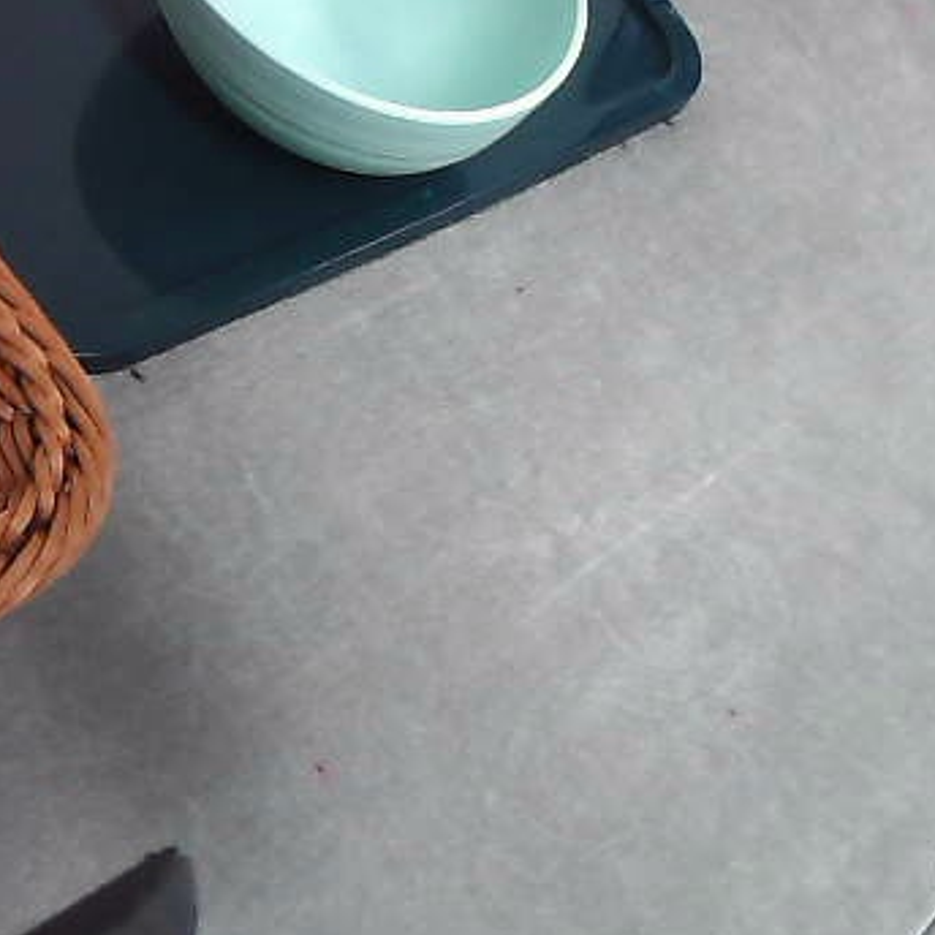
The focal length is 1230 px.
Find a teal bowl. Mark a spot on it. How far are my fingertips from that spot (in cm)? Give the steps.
Where the fingertips would meet: pixel (587, 876), depth ≈ 12.3 cm
Teal bowl: pixel (384, 50), depth ≈ 37.9 cm
Forward = object depth − fingertip depth = 37.9 − 12.3 = 25.6 cm
Right of the fingertips ≈ -6.0 cm
Down from the fingertips ≈ -19.2 cm
Total distance = √(forward² + right² + down²) = √(25.6² + (-6.0)² + (-19.2)²) = 32.6 cm
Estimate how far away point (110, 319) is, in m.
0.311
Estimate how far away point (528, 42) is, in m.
0.359
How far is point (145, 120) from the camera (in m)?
0.336
